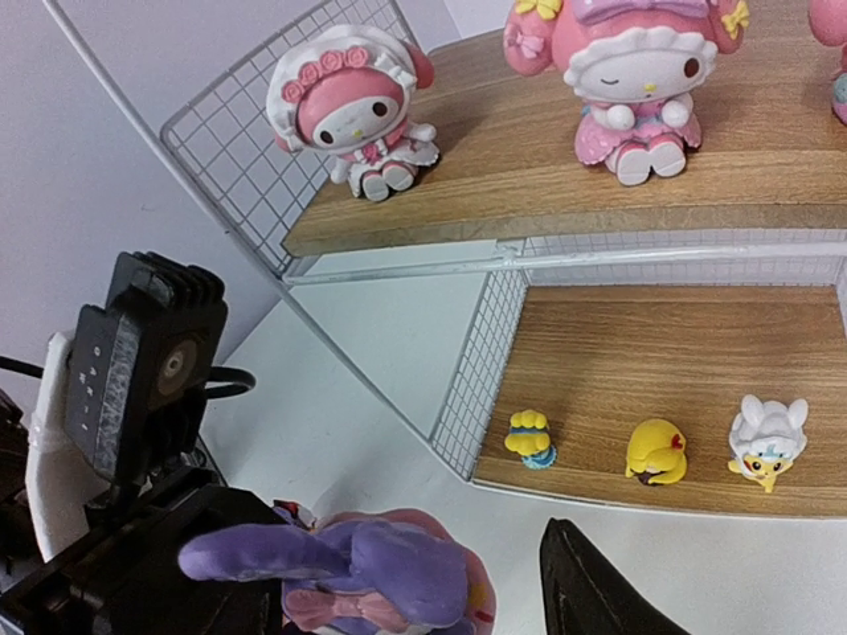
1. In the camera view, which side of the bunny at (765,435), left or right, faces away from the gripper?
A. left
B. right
B
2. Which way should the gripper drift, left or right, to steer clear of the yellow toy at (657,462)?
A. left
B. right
A
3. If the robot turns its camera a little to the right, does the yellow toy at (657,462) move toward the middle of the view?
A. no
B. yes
B
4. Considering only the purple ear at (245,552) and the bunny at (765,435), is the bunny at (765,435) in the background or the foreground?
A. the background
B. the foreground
A
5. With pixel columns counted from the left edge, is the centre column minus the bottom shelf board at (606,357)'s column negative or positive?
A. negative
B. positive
A
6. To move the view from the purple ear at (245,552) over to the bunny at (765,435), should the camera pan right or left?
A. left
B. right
B
